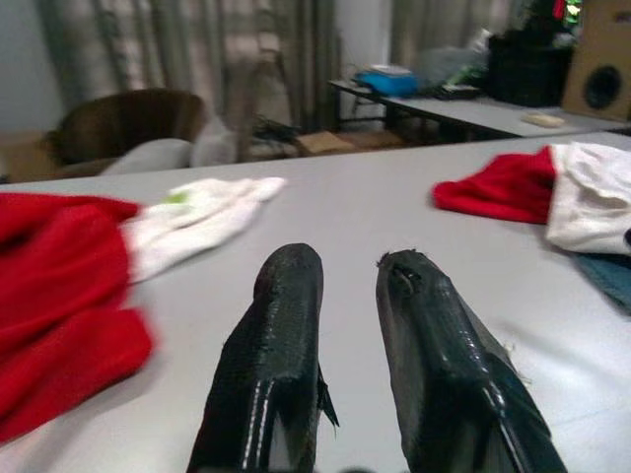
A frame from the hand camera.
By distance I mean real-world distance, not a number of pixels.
Estimate the distance that separates the point at (130, 384) and the point at (435, 187). Roughly is fine. Don't use digits. -> Forty-three centimetres.
What's the distance from my viewpoint to the point at (208, 241)? Roughly is fine. Don't use digits. -> Forty-one centimetres.
Which lies at a shorter distance from the camera: the point at (435, 187) or the point at (55, 438)? -> The point at (55, 438).
